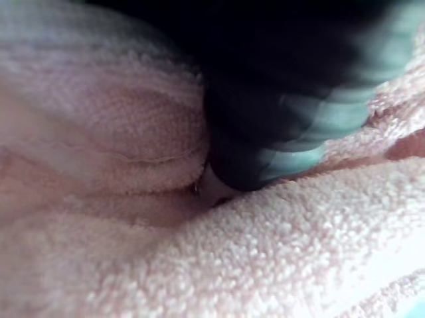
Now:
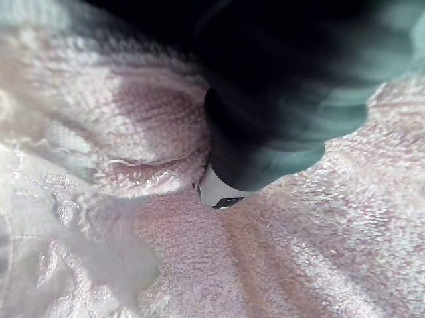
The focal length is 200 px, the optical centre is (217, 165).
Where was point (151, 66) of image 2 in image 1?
[22, 220]
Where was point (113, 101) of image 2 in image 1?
moved
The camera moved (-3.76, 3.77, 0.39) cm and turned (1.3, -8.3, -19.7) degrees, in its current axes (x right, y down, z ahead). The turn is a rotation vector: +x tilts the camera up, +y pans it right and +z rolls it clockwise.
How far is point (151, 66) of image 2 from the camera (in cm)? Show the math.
In image 1: (22, 220)
Lens distortion: small
With the camera's turn undone = (22, 220) rotated by (-1.3, 8.3, 19.7) degrees = (64, 161)
Shift in y = 161 − 66 = 95 px
Pixels from centre = 161 − 165 = -4 px
Depth = (focal length × move down − pixels from centre × move ahead) ÷ shift = (200 × 3.77 − (-4) × 0.39) ÷ 95 = (754 − (-1.56)) ÷ 95 = 755.56 ÷ 95 = 8.0 cm
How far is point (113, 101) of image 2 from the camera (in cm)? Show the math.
In image 1: it moved, so can't triangulate
Estimated depth ≈ 8.2 cm
